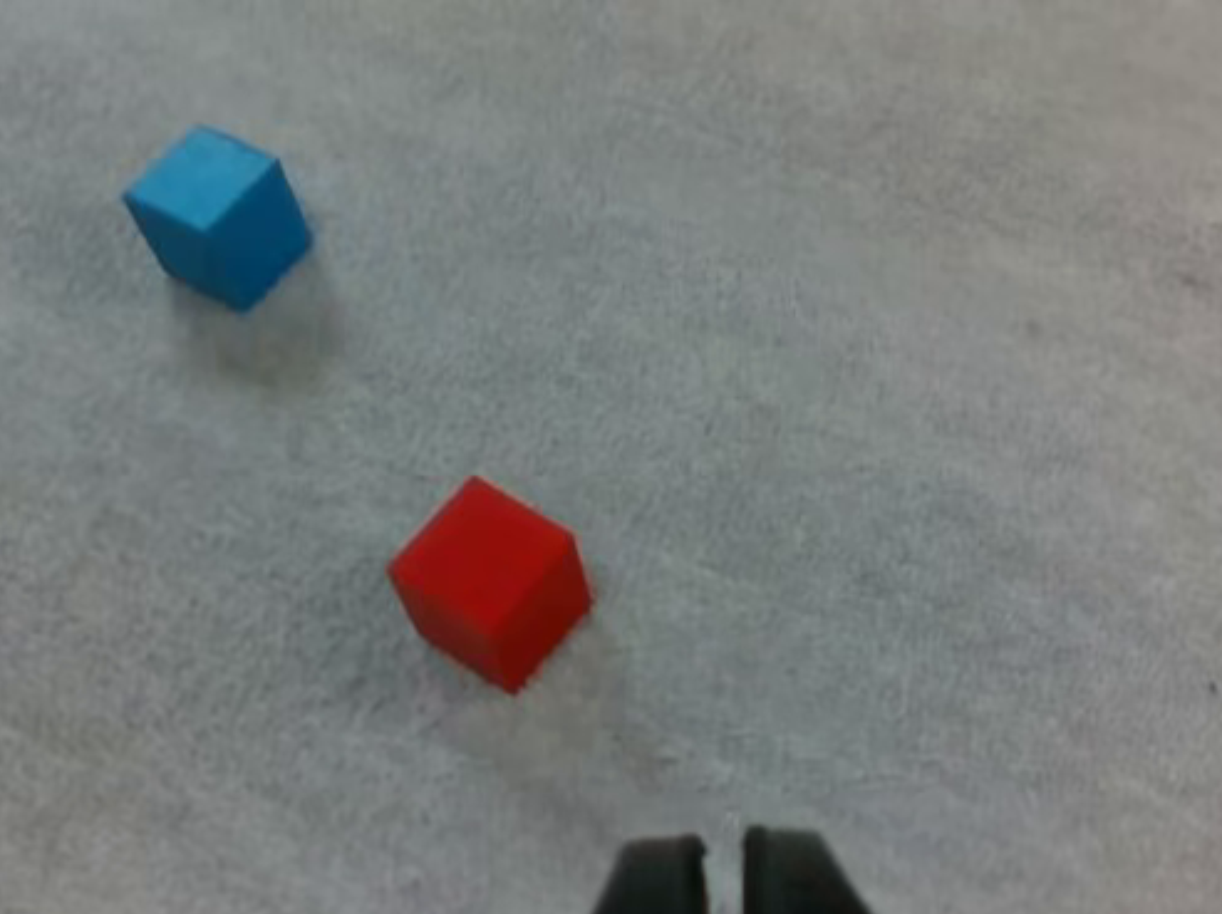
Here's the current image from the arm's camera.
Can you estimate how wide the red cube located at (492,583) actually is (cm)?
5.3 cm
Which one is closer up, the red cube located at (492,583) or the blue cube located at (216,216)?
the red cube
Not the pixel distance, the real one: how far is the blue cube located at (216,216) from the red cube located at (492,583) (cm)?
18.6 cm
